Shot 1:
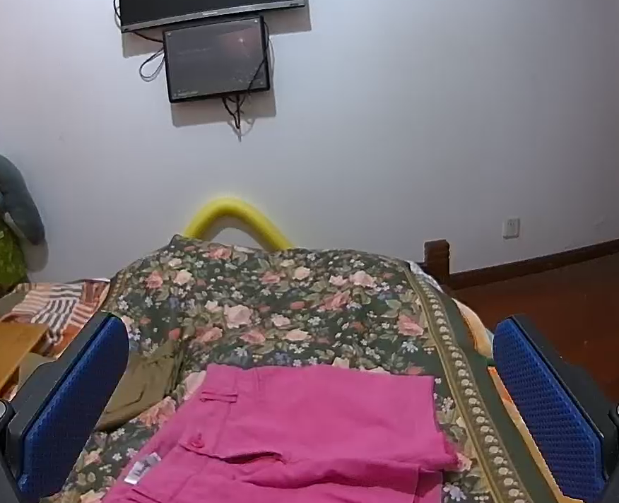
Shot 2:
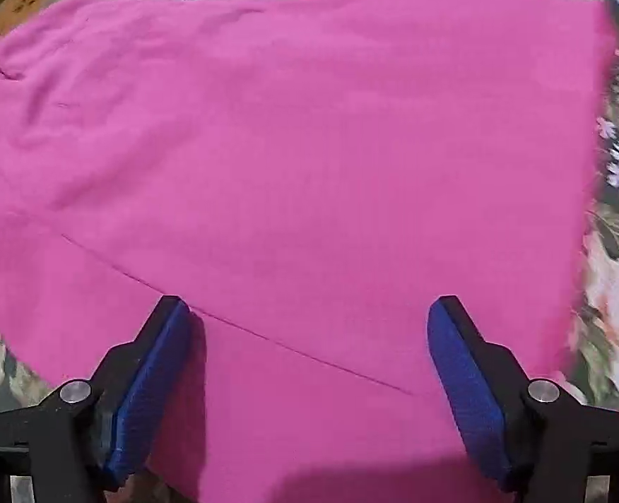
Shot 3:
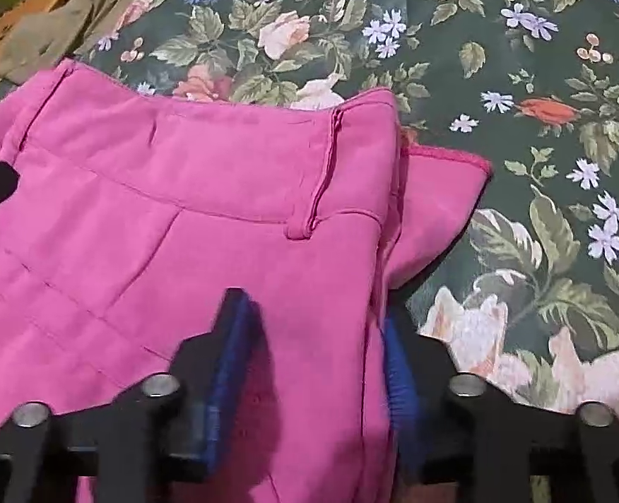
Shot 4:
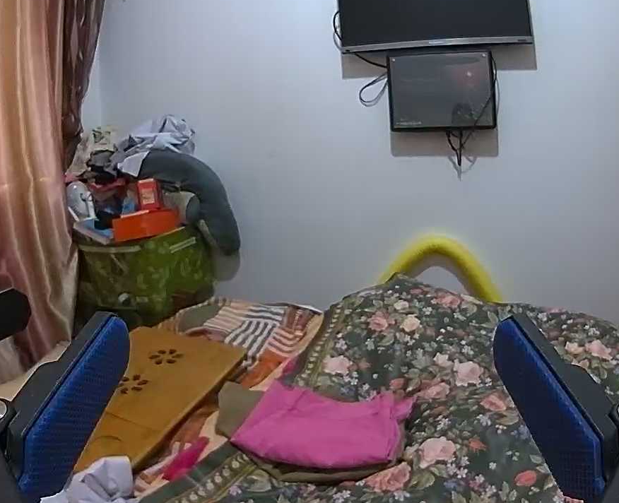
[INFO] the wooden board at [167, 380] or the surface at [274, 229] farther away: surface at [274, 229]
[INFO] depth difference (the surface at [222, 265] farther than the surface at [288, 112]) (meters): 0.30
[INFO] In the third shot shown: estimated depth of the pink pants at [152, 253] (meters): 0.14
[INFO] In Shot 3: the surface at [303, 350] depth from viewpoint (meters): 0.10
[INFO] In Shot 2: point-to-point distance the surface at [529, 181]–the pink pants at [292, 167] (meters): 0.08
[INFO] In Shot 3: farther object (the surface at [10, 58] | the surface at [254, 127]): surface at [10, 58]
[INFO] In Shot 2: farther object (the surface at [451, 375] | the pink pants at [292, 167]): pink pants at [292, 167]
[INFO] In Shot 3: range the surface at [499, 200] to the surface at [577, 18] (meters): 0.12
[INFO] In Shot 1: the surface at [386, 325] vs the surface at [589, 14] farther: surface at [589, 14]
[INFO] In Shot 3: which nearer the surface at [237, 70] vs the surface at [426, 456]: surface at [426, 456]
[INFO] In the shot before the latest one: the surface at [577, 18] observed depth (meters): 0.16
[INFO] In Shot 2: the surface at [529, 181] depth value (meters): 0.14
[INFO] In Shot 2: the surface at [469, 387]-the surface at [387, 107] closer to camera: surface at [469, 387]
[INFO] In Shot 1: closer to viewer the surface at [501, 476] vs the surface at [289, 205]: surface at [501, 476]
